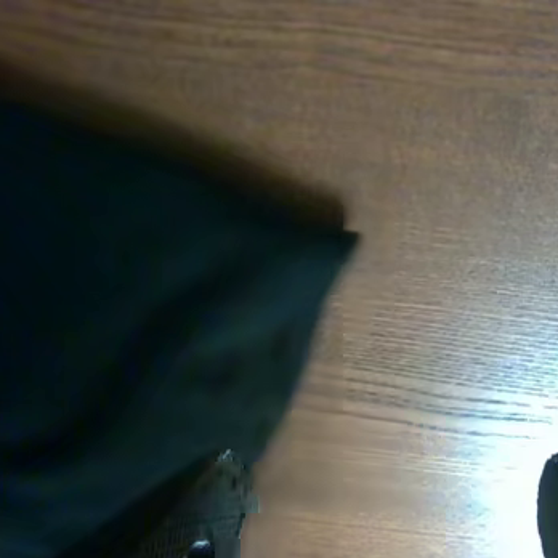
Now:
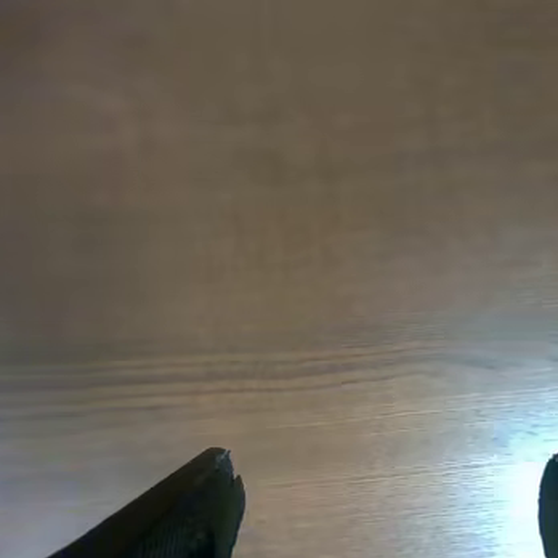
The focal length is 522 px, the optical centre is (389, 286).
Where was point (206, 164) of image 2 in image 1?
[411, 95]
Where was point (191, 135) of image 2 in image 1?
[399, 42]
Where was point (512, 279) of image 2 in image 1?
out of view
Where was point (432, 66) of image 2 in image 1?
out of view
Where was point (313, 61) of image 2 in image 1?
out of view
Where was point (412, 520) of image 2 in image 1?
out of view
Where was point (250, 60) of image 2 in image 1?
out of view
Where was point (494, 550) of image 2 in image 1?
out of view
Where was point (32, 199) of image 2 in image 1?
[136, 100]
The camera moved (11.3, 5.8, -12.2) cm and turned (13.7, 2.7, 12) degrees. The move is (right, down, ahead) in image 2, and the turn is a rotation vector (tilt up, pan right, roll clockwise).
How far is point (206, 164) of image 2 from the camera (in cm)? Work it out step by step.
Same point in image 1: (411, 95)
Lens distortion: small
Without the rotation = (411, 95) rotated by (-13.7, -2.7, -12) degrees = (361, 229)
Parallax in x = 361 - 206 = 155 px
Pixels from centre = 361 - 389 = -28 px
Depth = (focal length * move right - pixels from centre * move ahead) / parallax = (522 * 11.3 - (-28) * (-12.2)) / 155 = (5898.6 - 341.6) / 155 = 5557 / 155 = 35.9 cm
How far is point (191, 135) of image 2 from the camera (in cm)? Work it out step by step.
Same point in image 1: (399, 42)
Lens distortion: small
Without the rotation = (399, 42) rotated by (-13.7, -2.7, -12) degrees = (340, 185)
Parallax in x = 340 - 191 = 149 px
Pixels from centre = 340 - 389 = -49 px
Depth = (focal length * move right - pixels from centre * move ahead) / parallax = (522 * 11.3 - (-49) * (-12.2)) / 149 = (5898.6 - 597.8) / 149 = 5300.8 / 149 = 35.6 cm
